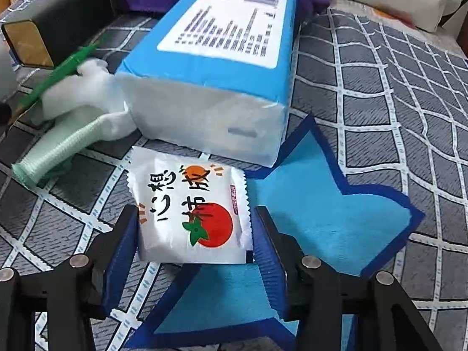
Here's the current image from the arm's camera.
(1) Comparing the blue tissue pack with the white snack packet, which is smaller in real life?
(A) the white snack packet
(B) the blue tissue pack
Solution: A
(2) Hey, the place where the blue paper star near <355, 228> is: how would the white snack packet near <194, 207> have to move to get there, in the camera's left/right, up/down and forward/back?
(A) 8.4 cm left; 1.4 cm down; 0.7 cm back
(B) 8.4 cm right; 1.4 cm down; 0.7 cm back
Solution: B
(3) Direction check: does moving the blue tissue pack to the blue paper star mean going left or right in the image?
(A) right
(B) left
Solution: A
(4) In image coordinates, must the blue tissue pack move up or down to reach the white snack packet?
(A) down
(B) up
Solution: A
